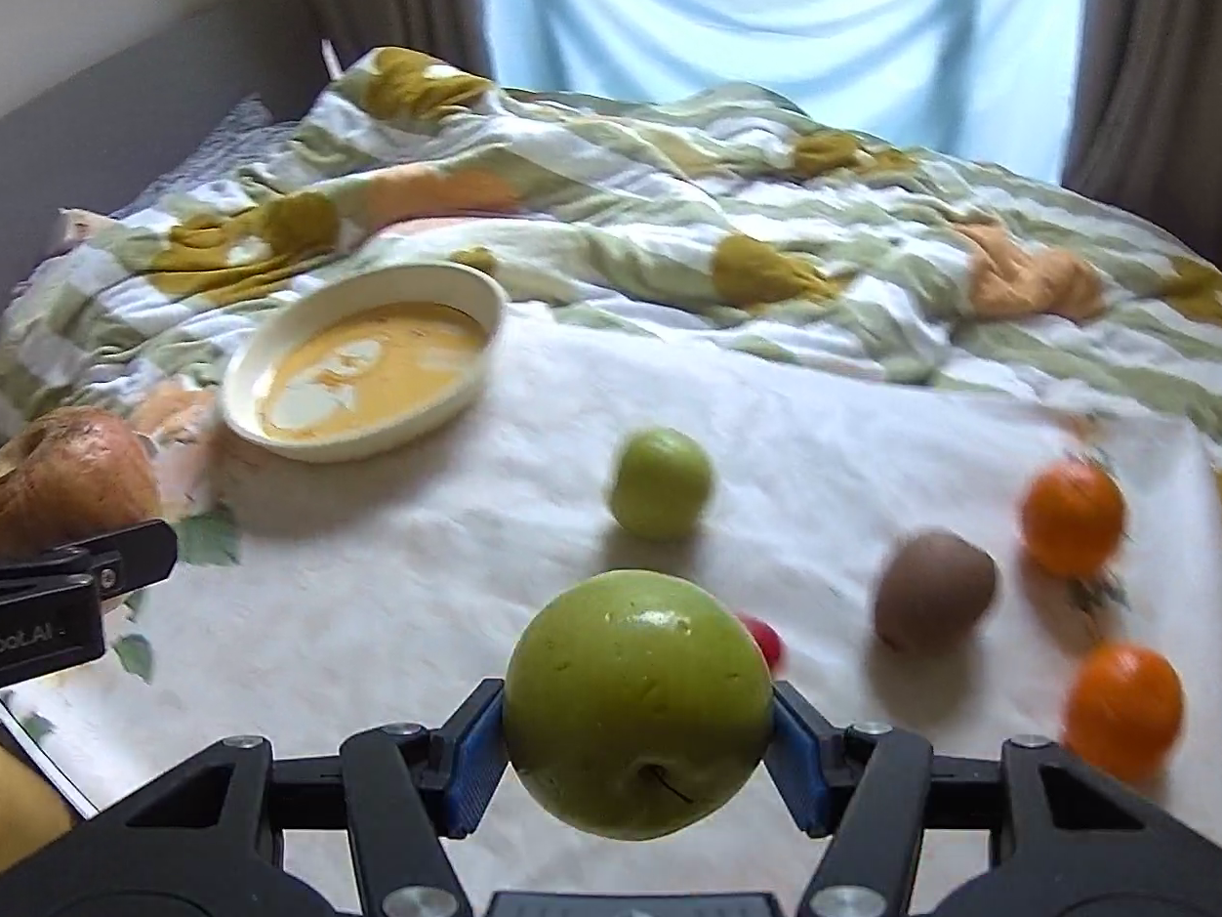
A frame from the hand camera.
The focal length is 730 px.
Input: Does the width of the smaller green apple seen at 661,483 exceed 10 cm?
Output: No.
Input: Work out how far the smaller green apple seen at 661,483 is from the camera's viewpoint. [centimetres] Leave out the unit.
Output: 32.5
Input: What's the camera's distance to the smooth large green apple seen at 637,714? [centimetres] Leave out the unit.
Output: 11.2
